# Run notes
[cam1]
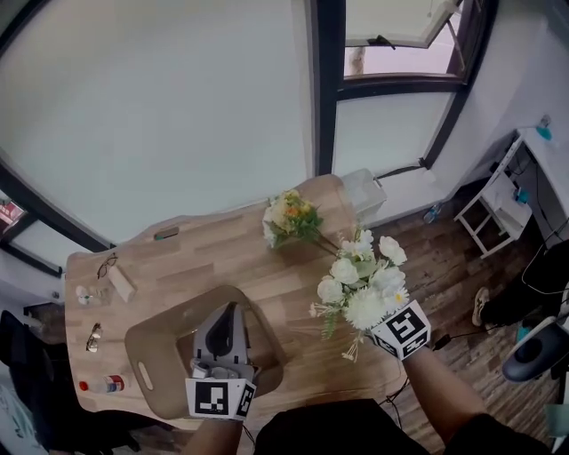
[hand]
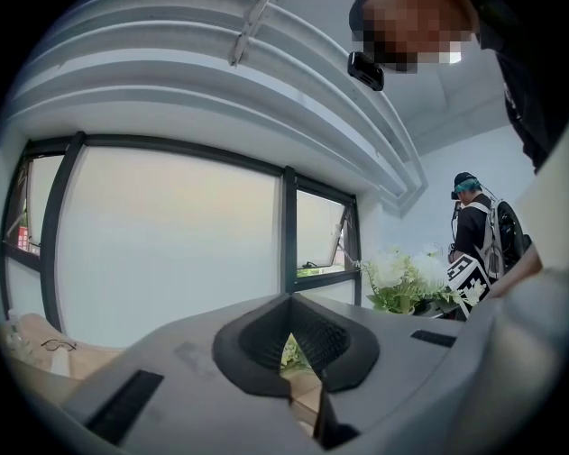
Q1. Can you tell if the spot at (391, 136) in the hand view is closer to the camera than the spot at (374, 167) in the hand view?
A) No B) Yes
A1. A

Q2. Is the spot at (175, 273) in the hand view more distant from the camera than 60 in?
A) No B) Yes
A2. A

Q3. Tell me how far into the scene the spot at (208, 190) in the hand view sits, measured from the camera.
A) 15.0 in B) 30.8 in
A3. B

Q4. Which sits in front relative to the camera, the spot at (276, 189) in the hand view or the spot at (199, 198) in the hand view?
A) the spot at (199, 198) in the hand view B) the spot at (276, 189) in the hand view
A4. A

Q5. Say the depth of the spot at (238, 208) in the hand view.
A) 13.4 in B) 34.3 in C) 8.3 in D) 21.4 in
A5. B

